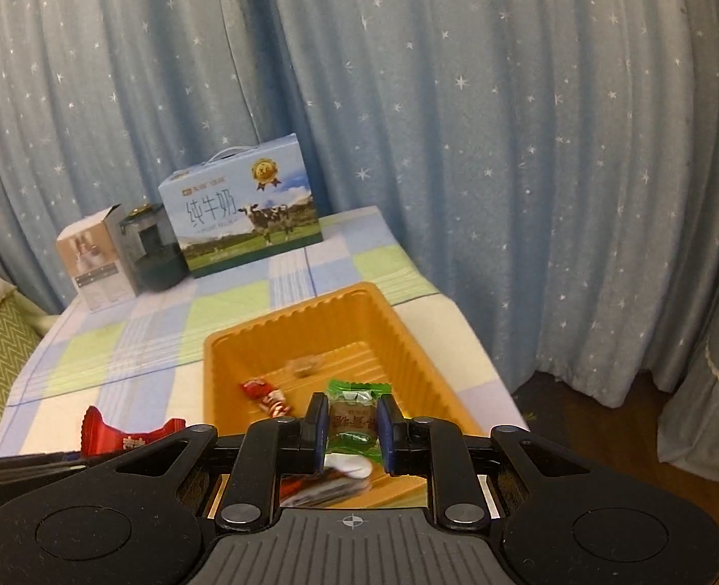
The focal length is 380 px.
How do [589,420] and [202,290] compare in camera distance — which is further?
[589,420]

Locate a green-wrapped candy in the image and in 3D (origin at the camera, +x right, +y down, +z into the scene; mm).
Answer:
[355,407], at (-1, 41, 131)

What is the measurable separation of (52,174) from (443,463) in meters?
1.359

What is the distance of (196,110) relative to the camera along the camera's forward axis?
2.793 ft

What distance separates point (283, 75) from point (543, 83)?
60.2 cm

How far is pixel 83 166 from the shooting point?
0.898m

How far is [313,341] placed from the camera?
0.460 m

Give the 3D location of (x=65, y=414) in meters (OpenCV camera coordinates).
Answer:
(-0.455, 0.182, 0.440)

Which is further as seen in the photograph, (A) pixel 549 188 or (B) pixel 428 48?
(A) pixel 549 188

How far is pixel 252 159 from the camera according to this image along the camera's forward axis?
25.12 inches

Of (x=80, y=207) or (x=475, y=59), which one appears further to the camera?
(x=80, y=207)

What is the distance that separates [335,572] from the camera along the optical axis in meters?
0.042

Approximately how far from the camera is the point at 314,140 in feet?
2.642

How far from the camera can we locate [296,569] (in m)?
0.043

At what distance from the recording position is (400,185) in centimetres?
86.4

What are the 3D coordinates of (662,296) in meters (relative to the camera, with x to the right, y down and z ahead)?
(0.828, -0.002, 0.806)

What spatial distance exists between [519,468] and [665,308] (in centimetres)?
127.7

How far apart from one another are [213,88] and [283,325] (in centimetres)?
58.9
